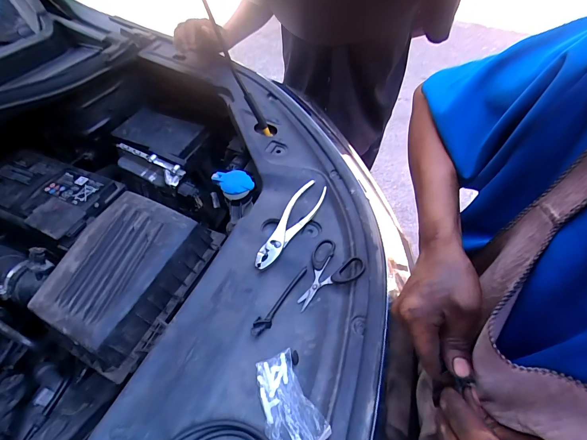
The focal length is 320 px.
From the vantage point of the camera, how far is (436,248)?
0.310m

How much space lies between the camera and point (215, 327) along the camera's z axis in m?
0.425

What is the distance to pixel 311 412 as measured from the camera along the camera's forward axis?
1.144 ft

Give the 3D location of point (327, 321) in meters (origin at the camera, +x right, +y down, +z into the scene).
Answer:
(0.046, 0.137, 0.430)

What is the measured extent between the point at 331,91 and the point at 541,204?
2.158 ft

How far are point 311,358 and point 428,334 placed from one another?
6.82 inches

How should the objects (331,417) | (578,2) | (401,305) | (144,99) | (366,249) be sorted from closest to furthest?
(401,305)
(331,417)
(366,249)
(144,99)
(578,2)

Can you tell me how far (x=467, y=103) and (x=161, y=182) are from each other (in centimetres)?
62.0

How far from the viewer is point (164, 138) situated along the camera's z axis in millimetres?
753

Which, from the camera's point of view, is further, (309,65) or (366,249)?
(309,65)

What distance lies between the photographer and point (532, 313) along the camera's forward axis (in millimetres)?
239

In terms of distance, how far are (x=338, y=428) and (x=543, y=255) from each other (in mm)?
263

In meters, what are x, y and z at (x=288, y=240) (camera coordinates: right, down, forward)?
(-0.007, 0.032, 0.501)

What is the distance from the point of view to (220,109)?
2.481ft

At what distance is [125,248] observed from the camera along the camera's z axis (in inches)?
21.46

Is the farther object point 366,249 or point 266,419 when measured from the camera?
point 366,249

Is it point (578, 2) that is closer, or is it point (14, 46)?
point (14, 46)

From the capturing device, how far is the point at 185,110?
2.616 feet

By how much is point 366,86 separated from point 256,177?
46.1 centimetres

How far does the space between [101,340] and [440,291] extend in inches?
18.45

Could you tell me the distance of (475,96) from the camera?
13.12 inches

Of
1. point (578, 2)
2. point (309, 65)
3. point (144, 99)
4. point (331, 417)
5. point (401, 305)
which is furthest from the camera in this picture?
point (578, 2)

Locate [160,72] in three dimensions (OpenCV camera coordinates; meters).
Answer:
(-0.311, -0.346, 0.744)
